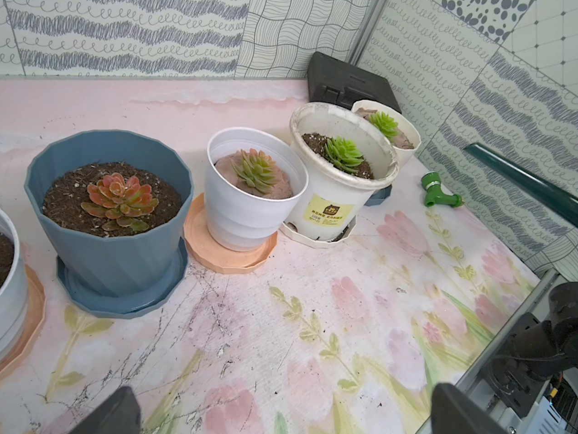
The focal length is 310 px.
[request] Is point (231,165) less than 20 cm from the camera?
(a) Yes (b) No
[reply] (b) No
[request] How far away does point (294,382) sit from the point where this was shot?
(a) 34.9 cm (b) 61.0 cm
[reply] (a) 34.9 cm
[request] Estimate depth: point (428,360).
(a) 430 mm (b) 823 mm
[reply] (a) 430 mm
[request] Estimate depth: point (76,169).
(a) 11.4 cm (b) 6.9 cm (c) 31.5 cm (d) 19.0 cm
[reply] (c) 31.5 cm
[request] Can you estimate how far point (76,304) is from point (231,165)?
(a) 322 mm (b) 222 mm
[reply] (b) 222 mm
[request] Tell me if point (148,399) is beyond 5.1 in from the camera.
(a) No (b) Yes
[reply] (b) Yes
